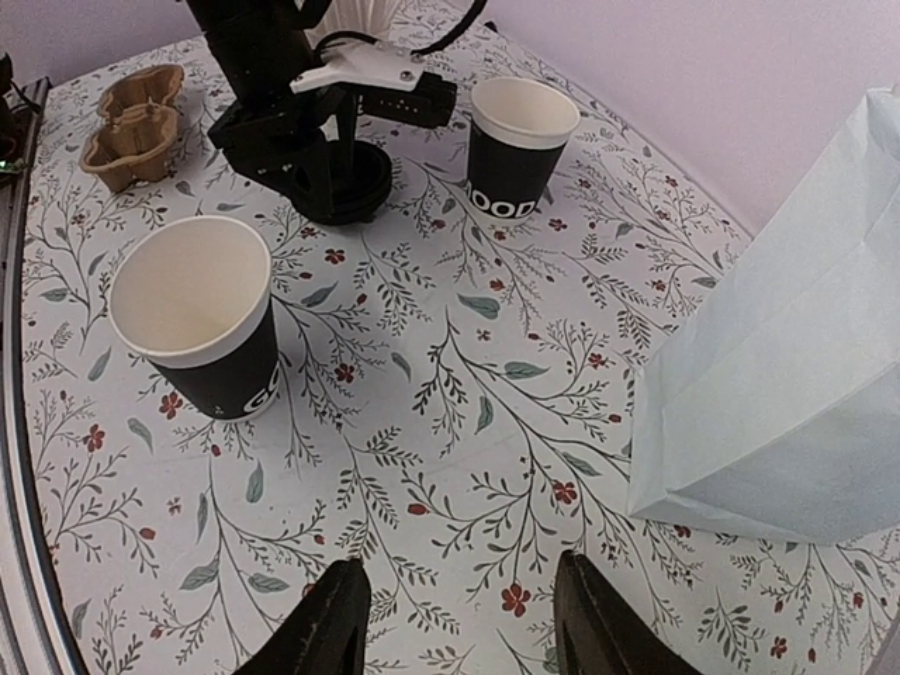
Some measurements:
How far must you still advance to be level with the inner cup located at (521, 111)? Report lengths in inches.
Around 13.7 inches to go.

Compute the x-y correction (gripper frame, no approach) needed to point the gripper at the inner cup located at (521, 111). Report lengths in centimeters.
Move 5.7 centimeters to the right and 9.8 centimeters up.

